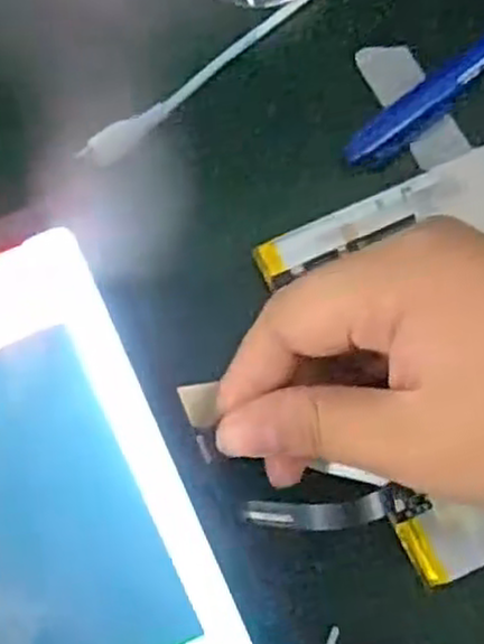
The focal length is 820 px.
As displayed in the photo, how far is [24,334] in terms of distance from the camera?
0.21 m

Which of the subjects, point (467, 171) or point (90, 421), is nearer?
point (90, 421)

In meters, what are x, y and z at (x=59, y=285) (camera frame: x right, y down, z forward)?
(-0.046, -0.009, 0.207)

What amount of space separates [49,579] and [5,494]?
0.03 m

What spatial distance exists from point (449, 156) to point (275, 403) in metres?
0.14

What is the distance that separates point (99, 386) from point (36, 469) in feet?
0.09

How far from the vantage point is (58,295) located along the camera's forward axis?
0.679 feet

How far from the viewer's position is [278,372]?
0.696 ft

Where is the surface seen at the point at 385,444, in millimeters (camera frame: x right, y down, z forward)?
(35, 30, 199)

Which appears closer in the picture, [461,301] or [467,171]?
[461,301]

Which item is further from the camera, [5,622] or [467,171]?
[467,171]

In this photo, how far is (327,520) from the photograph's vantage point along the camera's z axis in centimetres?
21.1

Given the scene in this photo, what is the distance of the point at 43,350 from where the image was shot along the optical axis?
20.8 cm

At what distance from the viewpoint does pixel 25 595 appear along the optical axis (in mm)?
213

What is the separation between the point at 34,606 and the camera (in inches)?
8.41

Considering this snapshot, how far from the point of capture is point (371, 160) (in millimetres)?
303

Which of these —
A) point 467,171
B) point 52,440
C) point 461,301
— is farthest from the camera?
point 467,171

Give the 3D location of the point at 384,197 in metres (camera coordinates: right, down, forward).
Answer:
(0.051, -0.044, 0.300)

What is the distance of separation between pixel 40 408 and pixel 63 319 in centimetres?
2.4

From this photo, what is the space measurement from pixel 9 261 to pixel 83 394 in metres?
0.04

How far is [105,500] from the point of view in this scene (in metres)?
0.21

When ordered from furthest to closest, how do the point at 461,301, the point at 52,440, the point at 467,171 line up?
the point at 467,171 → the point at 52,440 → the point at 461,301

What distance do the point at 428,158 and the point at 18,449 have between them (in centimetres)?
18.2
